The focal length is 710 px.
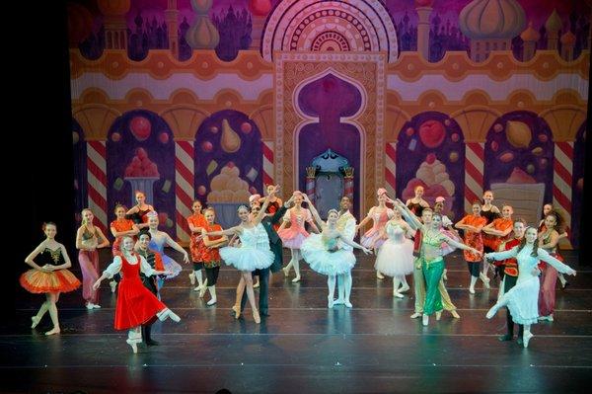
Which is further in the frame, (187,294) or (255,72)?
(255,72)

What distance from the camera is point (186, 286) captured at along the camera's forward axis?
10.8m

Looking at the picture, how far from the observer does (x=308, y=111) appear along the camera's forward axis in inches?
543

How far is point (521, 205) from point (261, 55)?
5855 mm

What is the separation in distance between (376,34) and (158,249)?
6.50 metres

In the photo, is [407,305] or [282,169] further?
[282,169]

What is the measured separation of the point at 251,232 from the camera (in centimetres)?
873

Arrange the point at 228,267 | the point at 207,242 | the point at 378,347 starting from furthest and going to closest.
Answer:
the point at 228,267
the point at 207,242
the point at 378,347

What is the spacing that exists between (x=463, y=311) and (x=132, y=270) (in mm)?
4373

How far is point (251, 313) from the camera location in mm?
9203

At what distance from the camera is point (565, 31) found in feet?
44.2

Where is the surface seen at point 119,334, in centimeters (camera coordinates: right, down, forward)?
(-208, 162, 837)

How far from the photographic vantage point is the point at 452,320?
349 inches

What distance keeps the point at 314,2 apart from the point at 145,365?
847 centimetres

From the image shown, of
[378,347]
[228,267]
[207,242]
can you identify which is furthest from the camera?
[228,267]

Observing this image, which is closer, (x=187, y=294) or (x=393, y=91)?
(x=187, y=294)

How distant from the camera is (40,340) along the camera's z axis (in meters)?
8.20

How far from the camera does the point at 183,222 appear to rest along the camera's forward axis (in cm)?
1411

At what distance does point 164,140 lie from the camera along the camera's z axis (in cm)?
1387

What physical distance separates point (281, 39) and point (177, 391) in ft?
28.1

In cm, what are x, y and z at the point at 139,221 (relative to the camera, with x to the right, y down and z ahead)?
(-238, 38, 1076)

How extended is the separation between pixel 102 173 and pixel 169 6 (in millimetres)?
3484

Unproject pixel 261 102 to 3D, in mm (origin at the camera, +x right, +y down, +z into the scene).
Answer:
(-663, -1846, 13781)
